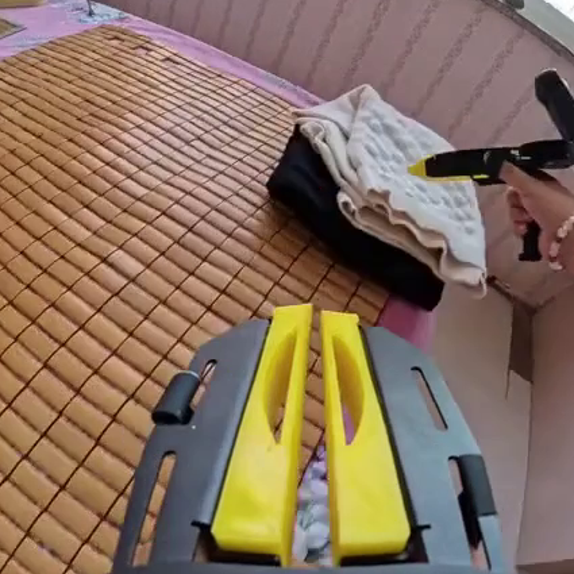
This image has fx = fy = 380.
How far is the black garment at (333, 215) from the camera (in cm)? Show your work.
Actual size ≈ 26.3 cm
Edges: (281, 159), (420, 307)
Size in pixels = √((420 - 281)² + (307 - 159)²) = 203 px
Distance from the camera = focal length × actual size / size in pixels = 380 × 26.3 / 203 = 49.2 cm
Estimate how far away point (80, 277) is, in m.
0.345
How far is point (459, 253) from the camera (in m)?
0.466
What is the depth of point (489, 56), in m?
1.010
